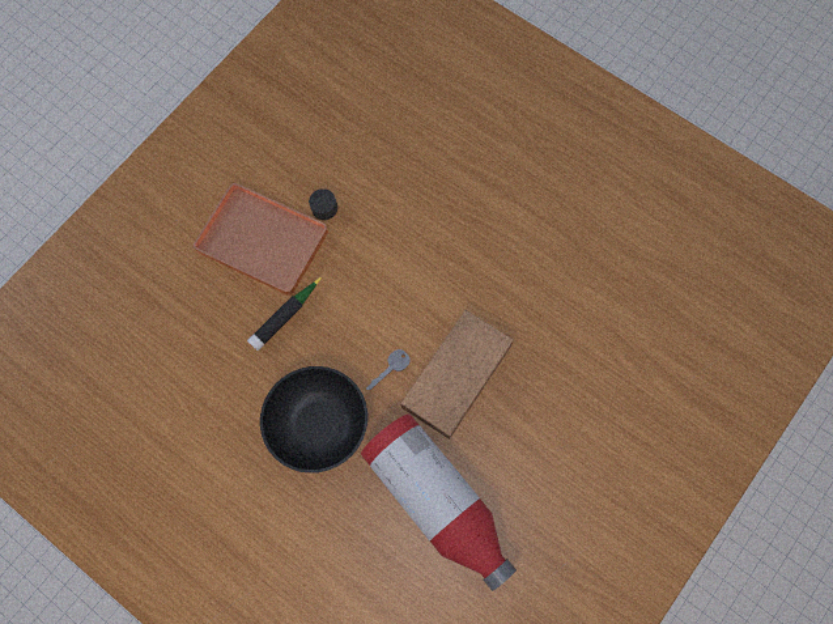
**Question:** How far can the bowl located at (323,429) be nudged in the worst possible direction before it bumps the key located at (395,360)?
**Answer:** ~2cm

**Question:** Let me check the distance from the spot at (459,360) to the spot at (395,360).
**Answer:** ~7cm

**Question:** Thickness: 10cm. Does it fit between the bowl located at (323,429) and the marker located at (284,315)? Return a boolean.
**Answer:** false

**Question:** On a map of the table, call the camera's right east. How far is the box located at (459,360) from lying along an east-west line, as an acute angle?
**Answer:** ~56°

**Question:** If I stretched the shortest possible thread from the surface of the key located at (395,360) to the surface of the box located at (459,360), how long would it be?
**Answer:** ~2cm

